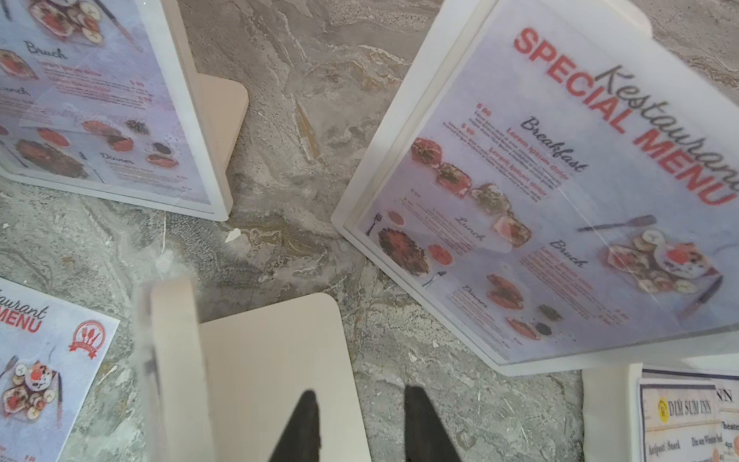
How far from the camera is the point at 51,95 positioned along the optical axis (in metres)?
0.186

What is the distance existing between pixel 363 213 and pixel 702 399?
0.899 ft

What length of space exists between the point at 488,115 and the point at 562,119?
28 millimetres

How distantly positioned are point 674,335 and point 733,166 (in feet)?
0.288

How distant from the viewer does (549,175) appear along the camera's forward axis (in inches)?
6.22

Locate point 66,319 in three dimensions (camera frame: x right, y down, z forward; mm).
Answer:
(-211, 56, 275)

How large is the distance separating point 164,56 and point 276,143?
153 millimetres

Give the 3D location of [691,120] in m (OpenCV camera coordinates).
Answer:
(0.098, -0.032, 0.117)

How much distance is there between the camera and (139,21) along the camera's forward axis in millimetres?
144

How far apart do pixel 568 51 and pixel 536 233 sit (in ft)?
0.273

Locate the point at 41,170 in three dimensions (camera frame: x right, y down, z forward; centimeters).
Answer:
(-22.5, -3.9, 26.1)

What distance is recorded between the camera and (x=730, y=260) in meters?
0.140

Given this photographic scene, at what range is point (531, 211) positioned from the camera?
17.6 centimetres

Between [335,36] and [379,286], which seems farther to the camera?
[335,36]

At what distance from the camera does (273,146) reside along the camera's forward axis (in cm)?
31.0

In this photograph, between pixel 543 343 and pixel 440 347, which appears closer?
pixel 543 343

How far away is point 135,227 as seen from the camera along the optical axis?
0.290 m

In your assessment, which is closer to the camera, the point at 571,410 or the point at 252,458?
the point at 252,458

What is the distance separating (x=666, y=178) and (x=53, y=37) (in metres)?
0.243

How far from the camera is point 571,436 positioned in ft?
0.988

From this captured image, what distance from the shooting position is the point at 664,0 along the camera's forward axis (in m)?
0.375

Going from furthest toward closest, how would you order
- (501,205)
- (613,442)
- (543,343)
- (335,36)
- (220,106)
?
(335,36) > (220,106) > (613,442) > (543,343) > (501,205)

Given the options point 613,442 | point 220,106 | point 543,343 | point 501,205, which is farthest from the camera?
point 220,106
